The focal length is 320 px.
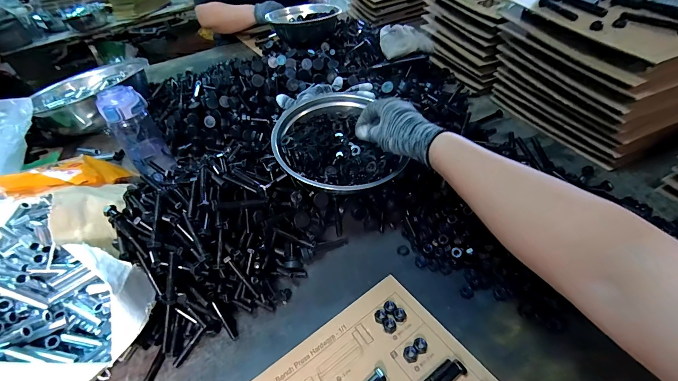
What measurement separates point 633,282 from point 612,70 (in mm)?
382

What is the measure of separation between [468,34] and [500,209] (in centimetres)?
60.1

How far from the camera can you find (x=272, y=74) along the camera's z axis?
74.2 centimetres

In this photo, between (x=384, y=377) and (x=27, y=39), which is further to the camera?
(x=27, y=39)

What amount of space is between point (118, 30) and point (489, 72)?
2.135 m

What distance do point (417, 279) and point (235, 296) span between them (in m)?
0.260

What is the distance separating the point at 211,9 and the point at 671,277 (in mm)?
1428

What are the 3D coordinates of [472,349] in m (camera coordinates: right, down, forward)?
(0.161, 0.192, 0.385)

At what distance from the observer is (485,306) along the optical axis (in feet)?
1.378

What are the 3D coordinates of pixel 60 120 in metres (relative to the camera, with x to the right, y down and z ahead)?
(-0.714, -0.180, 0.818)

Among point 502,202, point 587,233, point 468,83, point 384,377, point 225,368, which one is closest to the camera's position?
point 587,233

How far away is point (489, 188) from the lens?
0.327 metres

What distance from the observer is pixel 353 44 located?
34.19 inches

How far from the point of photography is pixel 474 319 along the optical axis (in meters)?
0.411

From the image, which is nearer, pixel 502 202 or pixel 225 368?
pixel 502 202

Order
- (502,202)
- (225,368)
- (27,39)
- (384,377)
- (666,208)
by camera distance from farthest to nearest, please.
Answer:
(27,39) → (666,208) → (225,368) → (384,377) → (502,202)

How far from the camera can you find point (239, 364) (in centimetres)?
41.5

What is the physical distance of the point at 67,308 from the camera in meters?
0.438

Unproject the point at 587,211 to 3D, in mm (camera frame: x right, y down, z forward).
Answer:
(205, 17, 262)

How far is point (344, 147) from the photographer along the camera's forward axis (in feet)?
1.812

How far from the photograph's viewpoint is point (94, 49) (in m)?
1.888

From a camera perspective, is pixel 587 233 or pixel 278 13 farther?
pixel 278 13

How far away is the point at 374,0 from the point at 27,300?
125.6 cm
